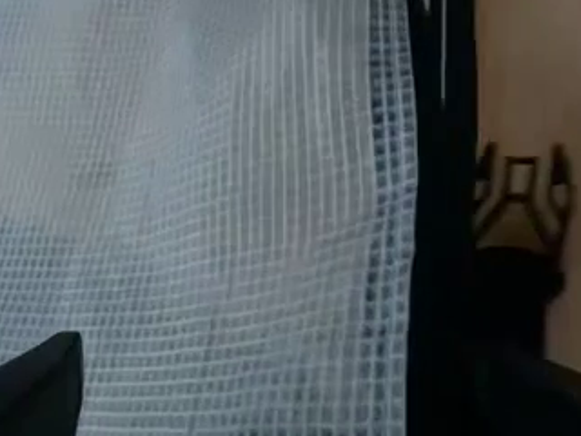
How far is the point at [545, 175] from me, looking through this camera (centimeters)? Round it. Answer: Around 17 centimeters.
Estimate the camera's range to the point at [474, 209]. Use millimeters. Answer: It's about 174 millimeters away.
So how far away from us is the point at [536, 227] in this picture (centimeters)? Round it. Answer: About 17 centimeters from the camera.
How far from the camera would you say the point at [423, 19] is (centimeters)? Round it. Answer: Looks like 18 centimeters.
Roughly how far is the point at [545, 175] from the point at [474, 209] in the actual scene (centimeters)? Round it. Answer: approx 2 centimeters
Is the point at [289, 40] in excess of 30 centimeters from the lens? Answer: nope
